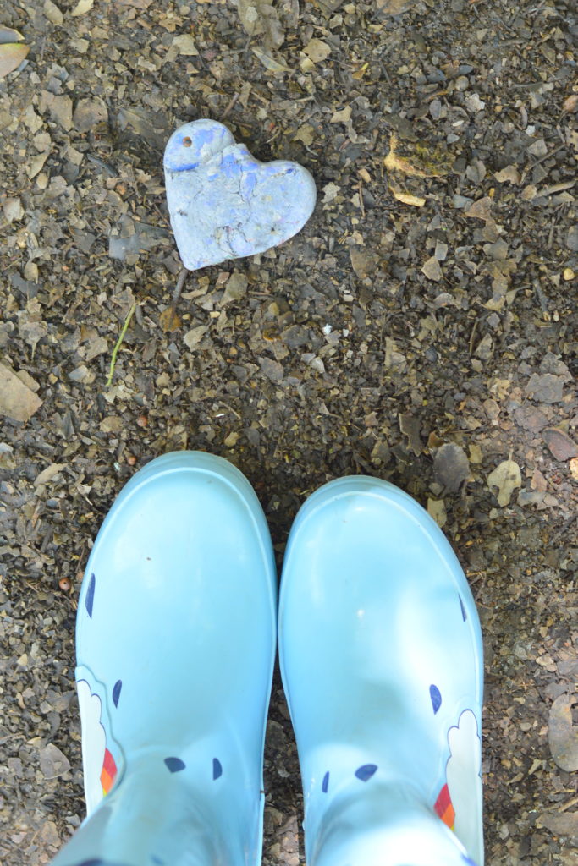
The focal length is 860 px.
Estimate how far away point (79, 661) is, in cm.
44.2
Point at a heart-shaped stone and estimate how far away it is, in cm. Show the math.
Location: (229, 195)
Endpoints: (164, 163), (300, 227)
Apparent span = √((300 − 164)² + (227 − 163)²) = 150 px
Real span ≈ 7.6 cm
Distance from the camera = focal length × real span ÷ apparent span = 860 × 7.6 ÷ 150 = 43.6 cm
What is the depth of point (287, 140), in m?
0.445
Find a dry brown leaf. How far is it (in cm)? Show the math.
Location: (416, 160)
Endpoints: (388, 154), (447, 168)
Apparent span = √((447 − 388)² + (168 − 154)²) = 61 px
Real span ≈ 3.2 cm
Distance from the camera = focal length × real span ÷ apparent span = 860 × 3.2 ÷ 61 = 45.1 cm
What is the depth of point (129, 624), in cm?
43.5
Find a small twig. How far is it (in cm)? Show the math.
Location: (119, 345)
Endpoints: (107, 386), (134, 301)
Apparent span = √((134 − 107)² + (386 − 301)²) = 89 px
Real span ≈ 4.7 cm
Distance from the camera = focal length × real span ÷ apparent span = 860 × 4.7 ÷ 89 = 45.4 cm
